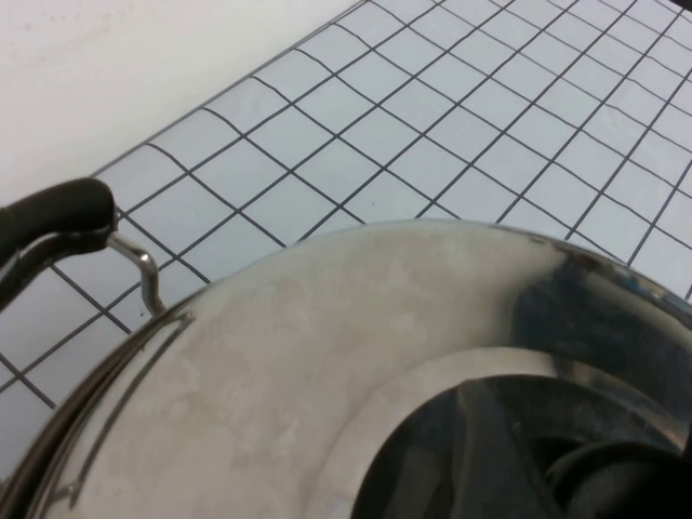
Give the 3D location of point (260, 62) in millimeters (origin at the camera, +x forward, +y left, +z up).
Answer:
(471, 59, 149)

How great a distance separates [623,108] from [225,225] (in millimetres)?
327

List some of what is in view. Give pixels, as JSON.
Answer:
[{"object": "pot handle", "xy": [54, 215]}, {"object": "lid", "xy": [270, 400]}]

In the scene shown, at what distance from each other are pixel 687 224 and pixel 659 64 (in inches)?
7.60

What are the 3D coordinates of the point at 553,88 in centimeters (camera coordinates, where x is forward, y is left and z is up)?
(50.8, -16.3, 14.0)

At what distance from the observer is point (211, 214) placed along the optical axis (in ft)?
1.24

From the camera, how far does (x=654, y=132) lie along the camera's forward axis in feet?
1.62

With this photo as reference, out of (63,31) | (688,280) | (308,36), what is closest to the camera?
(63,31)

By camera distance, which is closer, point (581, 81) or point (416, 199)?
point (416, 199)

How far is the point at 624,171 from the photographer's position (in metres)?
0.46

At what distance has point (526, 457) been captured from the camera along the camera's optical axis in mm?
86

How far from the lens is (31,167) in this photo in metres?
0.35

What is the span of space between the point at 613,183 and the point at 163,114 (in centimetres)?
30.2

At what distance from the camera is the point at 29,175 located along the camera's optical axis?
353 mm

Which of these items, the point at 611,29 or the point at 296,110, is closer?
the point at 296,110

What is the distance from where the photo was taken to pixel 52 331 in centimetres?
31.4

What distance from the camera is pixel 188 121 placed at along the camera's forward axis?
1.383ft

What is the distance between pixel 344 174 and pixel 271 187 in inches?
1.92
